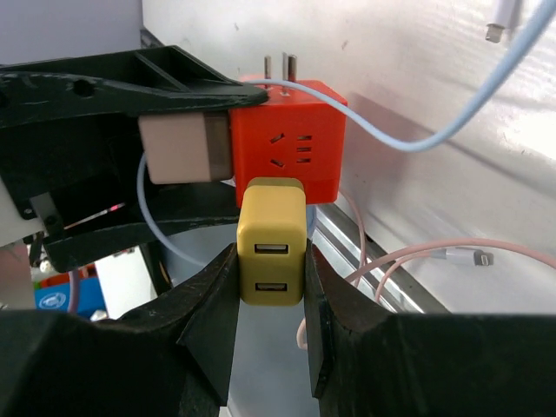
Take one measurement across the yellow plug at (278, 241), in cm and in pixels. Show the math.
True span ≈ 2.5 cm
Opposite edges: (237, 241), (306, 241)
Span in the image = 306 - 237 = 69 px
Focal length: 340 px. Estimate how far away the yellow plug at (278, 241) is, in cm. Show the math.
Depth = focal length * true span / span in the image = 340 * 2.5 / 69 = 12.3 cm
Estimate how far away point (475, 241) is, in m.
0.178
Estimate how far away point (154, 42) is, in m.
0.601
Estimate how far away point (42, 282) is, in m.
2.645
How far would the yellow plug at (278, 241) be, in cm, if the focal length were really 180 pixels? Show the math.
Depth = focal length * true span / span in the image = 180 * 2.5 / 69 = 6.5 cm
